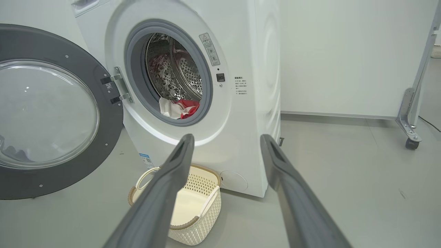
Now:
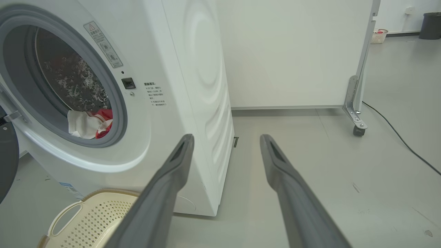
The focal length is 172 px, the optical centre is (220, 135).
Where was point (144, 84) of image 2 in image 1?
[235, 77]
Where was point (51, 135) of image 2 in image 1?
[146, 114]
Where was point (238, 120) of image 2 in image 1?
[285, 123]
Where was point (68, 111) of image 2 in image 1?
[160, 98]
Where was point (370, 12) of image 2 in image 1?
[430, 27]
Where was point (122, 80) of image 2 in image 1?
[217, 74]
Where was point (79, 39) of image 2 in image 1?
[194, 44]
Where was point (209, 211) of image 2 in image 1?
[259, 192]
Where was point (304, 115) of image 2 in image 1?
[353, 124]
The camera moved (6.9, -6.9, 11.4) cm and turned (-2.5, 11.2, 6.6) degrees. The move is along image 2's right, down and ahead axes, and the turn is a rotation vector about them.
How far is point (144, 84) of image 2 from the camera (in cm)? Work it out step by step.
In image 1: (235, 77)
Lens distortion: small
Corrected for the turn = (235, 77) rotated by (2.5, -11.2, -6.6) degrees = (194, 69)
Shift in x = 194 − 144 = 50 px
Pixels from centre = 194 − 220 = -26 px
Depth = (focal length × move right − pixels from centre × move ahead) / shift = (172 × 6.9 − (-26) × 11.4) / 50 = (1186.8 − (-296.4)) / 50 = 1483.2 / 50 = 29.7 cm
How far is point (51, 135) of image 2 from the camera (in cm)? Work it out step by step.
In image 1: (146, 114)
Lens distortion: too large to triangulate
Depth by eye ≈ 47.8 cm
